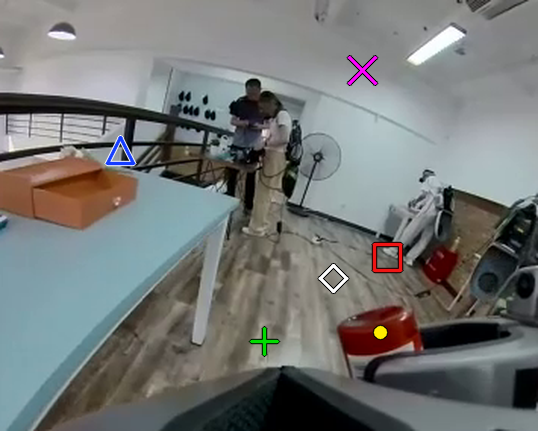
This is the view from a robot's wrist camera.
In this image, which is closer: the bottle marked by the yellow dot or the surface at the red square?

bottle marked by the yellow dot

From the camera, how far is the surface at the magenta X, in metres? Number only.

3.66

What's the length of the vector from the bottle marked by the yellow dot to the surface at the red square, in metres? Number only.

3.65

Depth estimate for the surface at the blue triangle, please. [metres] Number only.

1.42

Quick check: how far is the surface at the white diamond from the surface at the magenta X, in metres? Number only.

3.73

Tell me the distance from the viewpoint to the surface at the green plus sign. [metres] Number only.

1.11

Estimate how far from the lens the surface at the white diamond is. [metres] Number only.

2.07

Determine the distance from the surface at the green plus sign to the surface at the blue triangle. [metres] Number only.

1.54

